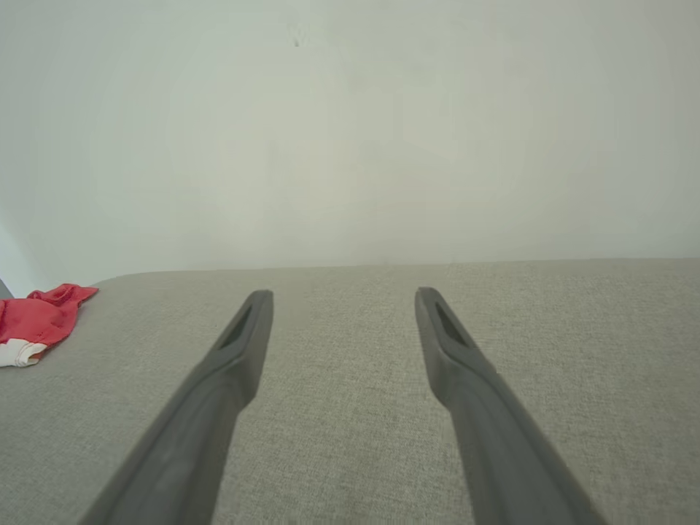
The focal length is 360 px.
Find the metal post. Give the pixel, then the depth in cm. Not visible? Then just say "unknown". unknown
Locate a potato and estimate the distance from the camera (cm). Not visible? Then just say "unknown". unknown
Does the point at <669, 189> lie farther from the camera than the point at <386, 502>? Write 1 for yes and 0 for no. 1
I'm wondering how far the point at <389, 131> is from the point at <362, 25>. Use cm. 12.0 centimetres
